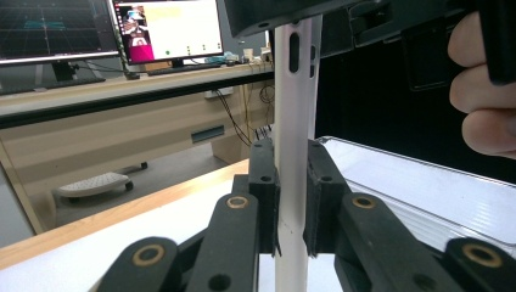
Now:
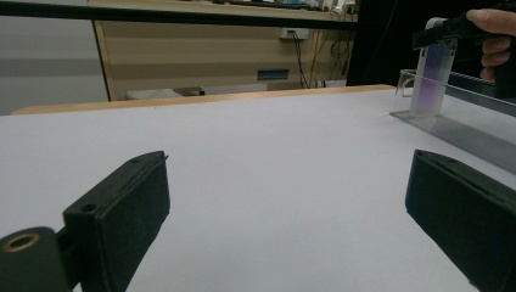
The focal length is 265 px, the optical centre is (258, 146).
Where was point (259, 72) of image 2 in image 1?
[193, 135]
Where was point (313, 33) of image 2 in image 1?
[238, 86]
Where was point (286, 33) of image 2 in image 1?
[210, 92]
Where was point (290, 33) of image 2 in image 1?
[214, 92]
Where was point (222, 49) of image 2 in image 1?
[146, 122]
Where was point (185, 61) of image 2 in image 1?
[108, 144]
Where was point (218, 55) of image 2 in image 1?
[144, 129]
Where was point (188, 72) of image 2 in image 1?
[113, 154]
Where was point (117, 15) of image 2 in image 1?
[1, 122]
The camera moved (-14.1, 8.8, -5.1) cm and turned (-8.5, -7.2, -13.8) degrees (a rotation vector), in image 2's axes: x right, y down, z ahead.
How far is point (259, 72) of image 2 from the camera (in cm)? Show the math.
In image 1: (193, 135)
Lens distortion: small
Corrected for the turn = (193, 135) rotated by (8.5, 7.2, 13.8) degrees = (235, 85)
Shift in x = 235 - 259 = -24 px
Pixels from centre = 235 - 258 = -23 px
Depth = (focal length · move right - pixels from centre · move ahead) / shift = (265 · (-14.1) - (-23) · (-5.1)) / (-24) = (-3736.5 - 117.3) / (-24) = -3853.8 / (-24) = 160.6 cm
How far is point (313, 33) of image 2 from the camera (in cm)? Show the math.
In image 1: (238, 86)
Lens distortion: small
Corrected for the turn = (238, 86) rotated by (8.5, 7.2, 13.8) degrees = (291, 44)
Shift in x = 291 - 313 = -22 px
Pixels from centre = 291 - 258 = 33 px
Depth = (focal length · move right - pixels from centre · move ahead) / shift = (265 · (-14.1) - 33 · (-5.1)) / (-22) = (-3736.5 - (-168.3)) / (-22) = -3568.2 / (-22) = 162.2 cm
